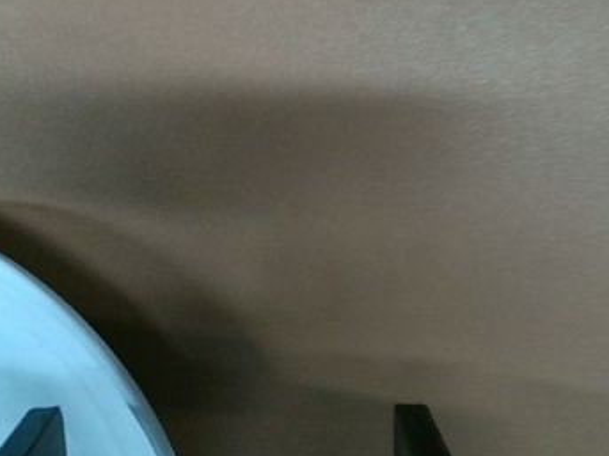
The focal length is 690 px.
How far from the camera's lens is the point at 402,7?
0.164 meters

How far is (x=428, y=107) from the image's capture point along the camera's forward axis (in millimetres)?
168

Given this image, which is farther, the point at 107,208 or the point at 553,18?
the point at 107,208

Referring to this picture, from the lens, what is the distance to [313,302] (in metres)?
0.181

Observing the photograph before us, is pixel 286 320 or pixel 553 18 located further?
pixel 286 320

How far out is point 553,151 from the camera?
16.6 centimetres

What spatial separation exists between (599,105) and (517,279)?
4.6 cm

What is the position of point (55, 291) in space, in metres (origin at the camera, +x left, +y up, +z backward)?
(0.069, -0.018, -0.190)

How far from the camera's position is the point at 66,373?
18.9 centimetres

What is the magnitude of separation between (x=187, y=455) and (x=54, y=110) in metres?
0.101

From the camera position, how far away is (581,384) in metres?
0.176

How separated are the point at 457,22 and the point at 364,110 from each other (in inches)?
1.20

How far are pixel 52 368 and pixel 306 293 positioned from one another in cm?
7.4

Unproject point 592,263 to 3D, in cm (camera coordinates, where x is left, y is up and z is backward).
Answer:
(-7.0, -0.8, -17.0)

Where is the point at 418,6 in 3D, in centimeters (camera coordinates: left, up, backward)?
(-2.7, 5.3, -16.3)

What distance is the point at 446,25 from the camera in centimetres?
16.3

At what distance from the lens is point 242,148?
0.175 m

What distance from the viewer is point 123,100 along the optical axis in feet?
0.580

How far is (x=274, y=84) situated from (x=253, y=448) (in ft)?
0.323
